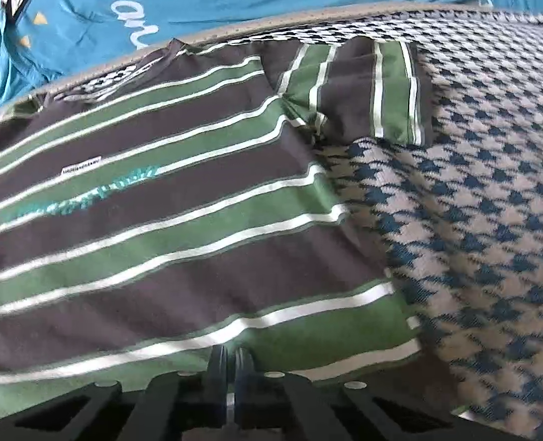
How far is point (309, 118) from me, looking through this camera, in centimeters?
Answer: I'd say 24.9 centimeters.
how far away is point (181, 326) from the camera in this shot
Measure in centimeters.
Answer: Somewhere near 17.2 centimeters.
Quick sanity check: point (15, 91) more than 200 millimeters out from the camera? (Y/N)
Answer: Y
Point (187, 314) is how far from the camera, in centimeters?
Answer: I'd say 17.6 centimeters.
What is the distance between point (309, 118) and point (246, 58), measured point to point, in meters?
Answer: Close to 0.125 meters.
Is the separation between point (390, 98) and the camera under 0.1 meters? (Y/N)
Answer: N
